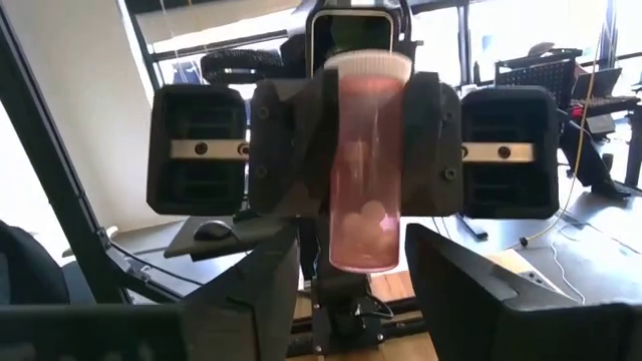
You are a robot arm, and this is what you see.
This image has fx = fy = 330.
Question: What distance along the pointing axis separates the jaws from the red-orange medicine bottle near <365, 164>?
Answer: ~0.6 inches

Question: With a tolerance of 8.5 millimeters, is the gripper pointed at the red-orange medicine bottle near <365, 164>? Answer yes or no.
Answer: no

